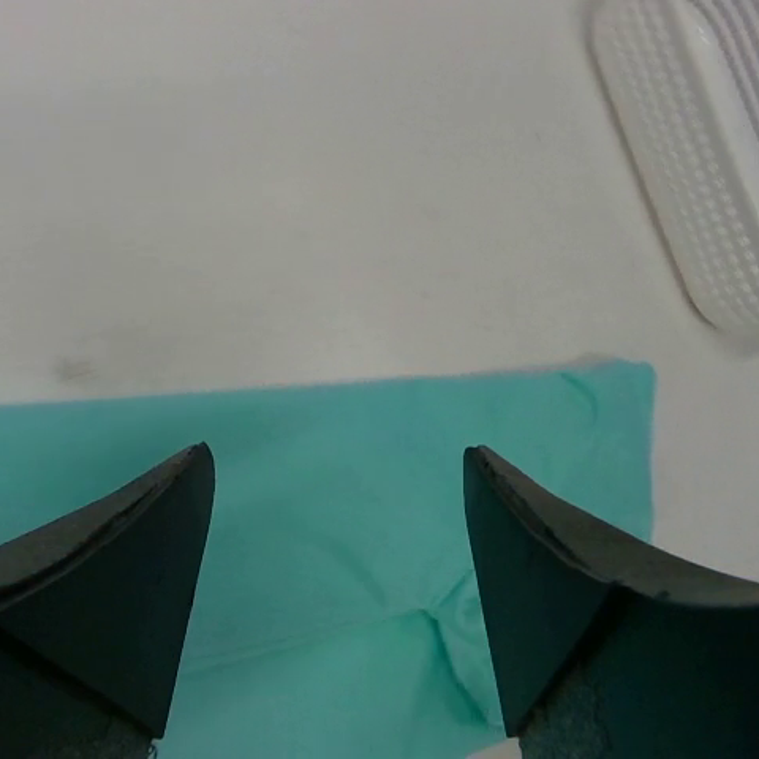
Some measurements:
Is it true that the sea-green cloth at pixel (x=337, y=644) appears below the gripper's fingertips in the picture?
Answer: Yes.
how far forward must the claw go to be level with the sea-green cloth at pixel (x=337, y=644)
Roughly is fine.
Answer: 14 millimeters.
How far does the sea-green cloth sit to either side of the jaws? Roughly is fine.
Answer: 7 millimeters left.
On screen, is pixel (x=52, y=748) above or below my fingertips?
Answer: Below.
